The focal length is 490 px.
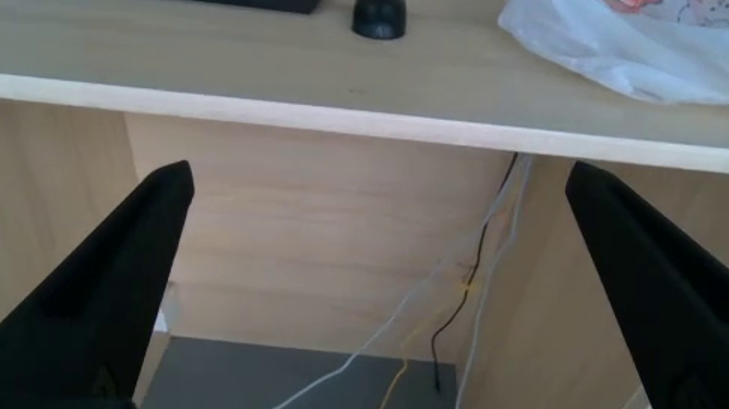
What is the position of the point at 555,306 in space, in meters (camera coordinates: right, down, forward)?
(0.276, 0.148, 0.718)

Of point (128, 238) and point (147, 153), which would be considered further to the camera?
point (147, 153)

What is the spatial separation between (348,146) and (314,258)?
288mm

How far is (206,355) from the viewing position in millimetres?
1180

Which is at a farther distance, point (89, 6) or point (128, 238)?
point (89, 6)

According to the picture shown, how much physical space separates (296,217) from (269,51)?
0.608m

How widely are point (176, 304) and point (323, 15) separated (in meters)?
0.911

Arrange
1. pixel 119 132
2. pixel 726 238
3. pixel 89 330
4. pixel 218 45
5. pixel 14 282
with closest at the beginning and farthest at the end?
pixel 89 330
pixel 218 45
pixel 726 238
pixel 14 282
pixel 119 132

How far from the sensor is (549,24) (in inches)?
15.94

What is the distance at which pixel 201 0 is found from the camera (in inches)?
18.55

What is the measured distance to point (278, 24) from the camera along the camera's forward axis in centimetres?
44.0

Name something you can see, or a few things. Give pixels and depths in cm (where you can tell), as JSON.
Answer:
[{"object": "mouse", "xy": [378, 15], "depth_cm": 43.3}, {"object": "shopping bag", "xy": [680, 21]}]

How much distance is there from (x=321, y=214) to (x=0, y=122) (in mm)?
545

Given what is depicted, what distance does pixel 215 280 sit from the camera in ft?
3.606

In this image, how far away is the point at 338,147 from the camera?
86.6 cm

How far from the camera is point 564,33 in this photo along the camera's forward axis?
398 millimetres

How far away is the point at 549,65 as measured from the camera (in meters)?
0.424

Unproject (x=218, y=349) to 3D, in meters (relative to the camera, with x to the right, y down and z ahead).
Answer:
(-0.361, 0.360, 1.192)
